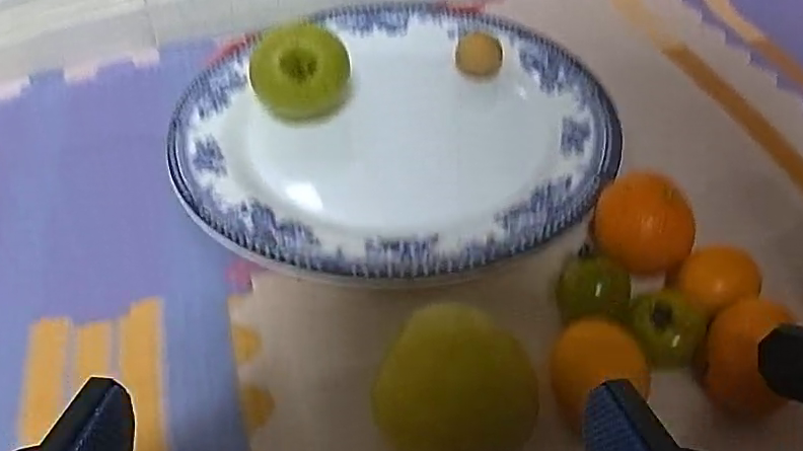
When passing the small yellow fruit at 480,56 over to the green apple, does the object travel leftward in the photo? Yes.
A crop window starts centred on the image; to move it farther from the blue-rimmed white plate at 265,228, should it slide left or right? Right.
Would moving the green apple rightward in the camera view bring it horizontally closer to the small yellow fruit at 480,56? Yes.
